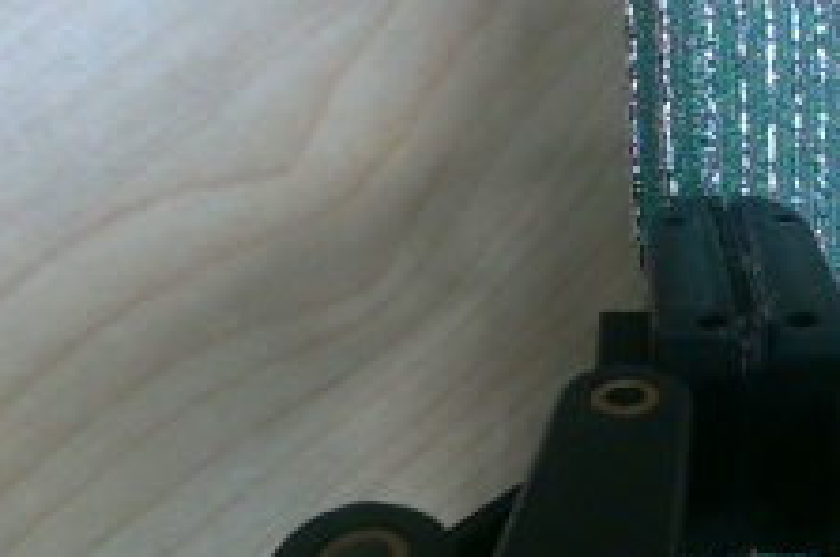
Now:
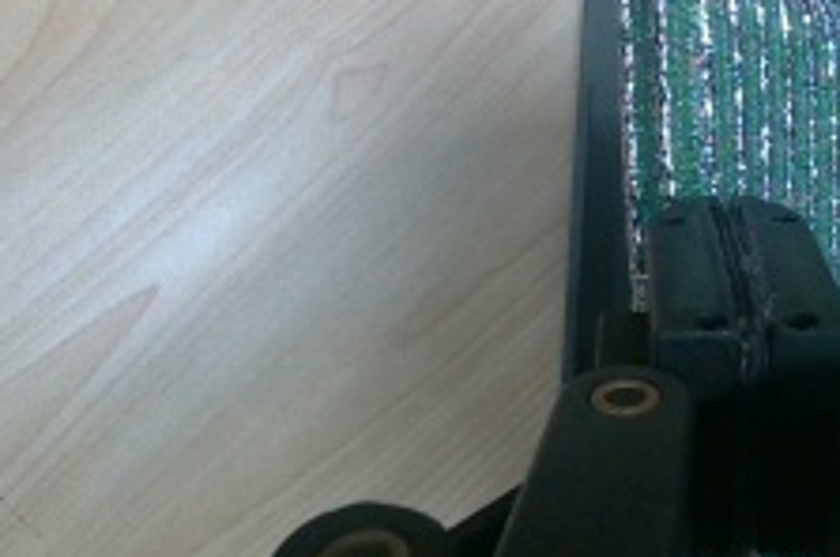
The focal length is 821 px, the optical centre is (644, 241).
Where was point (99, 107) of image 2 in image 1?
out of view
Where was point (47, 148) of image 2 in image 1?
out of view
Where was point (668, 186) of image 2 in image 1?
moved
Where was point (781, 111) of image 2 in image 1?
moved
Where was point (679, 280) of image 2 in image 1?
on the gripper
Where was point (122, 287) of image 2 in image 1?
out of view
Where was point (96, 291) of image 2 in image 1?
out of view
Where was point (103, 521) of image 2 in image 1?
out of view
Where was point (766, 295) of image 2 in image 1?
on the gripper
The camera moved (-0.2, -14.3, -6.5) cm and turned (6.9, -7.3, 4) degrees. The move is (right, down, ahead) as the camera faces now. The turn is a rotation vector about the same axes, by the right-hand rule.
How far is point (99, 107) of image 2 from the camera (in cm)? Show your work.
Match in image 1: out of view, so can't triangulate
Depth by eye: about 21.4 cm
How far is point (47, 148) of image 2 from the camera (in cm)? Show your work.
Match in image 1: out of view, so can't triangulate
Depth by eye: about 21.2 cm
